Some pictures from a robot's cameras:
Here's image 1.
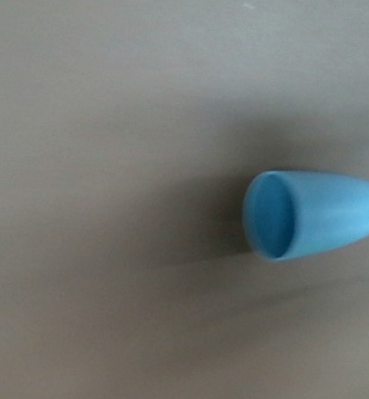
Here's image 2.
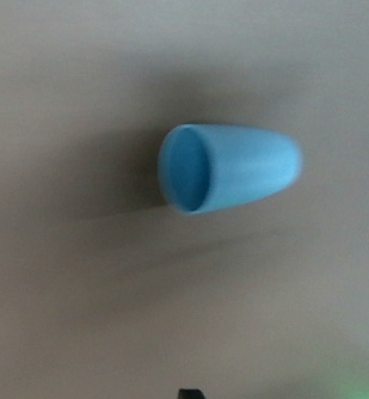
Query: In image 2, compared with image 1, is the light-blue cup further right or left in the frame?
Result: left
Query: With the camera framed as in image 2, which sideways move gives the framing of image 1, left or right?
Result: left
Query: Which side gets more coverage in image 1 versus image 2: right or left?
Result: left
